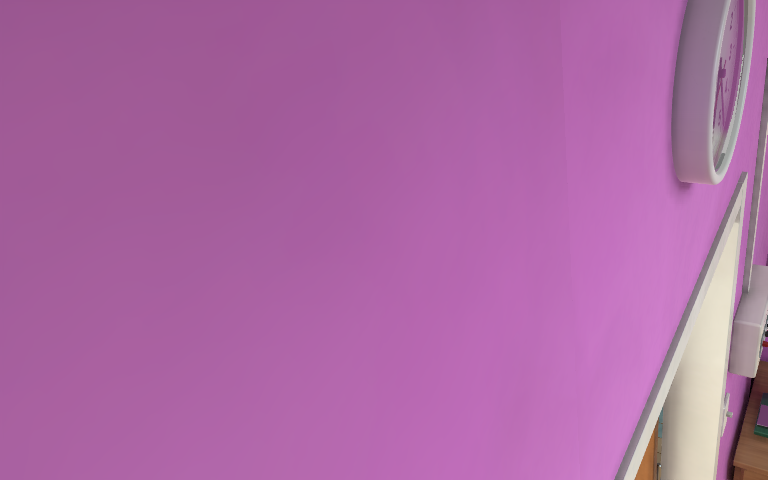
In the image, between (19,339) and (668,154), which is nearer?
(19,339)

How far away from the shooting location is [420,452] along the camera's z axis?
0.393 m

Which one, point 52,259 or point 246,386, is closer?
point 52,259

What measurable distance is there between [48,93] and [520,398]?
0.427 m

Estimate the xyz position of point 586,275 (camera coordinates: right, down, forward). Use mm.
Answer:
(189, 33, 618)

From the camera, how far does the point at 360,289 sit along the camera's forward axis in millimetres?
317

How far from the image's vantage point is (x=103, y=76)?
0.632 feet

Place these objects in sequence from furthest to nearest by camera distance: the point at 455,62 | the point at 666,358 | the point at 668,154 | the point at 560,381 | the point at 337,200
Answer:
1. the point at 666,358
2. the point at 668,154
3. the point at 560,381
4. the point at 455,62
5. the point at 337,200

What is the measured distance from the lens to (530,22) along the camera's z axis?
43.2 cm

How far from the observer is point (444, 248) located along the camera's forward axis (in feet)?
1.248

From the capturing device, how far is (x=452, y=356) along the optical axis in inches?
16.13

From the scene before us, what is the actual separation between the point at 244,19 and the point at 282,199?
6.9 centimetres

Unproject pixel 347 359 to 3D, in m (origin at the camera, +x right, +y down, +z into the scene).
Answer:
(-0.017, 0.057, 0.317)

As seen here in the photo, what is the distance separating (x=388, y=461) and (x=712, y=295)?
147.7cm

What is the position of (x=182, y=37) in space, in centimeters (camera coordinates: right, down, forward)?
(-6.5, -6.5, 21.3)

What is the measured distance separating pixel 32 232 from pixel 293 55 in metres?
0.119

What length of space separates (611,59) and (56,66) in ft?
1.668

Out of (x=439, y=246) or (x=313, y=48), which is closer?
(x=313, y=48)

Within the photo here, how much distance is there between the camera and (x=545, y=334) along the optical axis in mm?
547

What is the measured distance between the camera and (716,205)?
123.2 cm

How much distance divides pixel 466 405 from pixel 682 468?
179.9 cm

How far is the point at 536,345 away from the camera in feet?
1.749

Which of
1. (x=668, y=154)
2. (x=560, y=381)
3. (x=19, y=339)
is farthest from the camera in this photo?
(x=668, y=154)
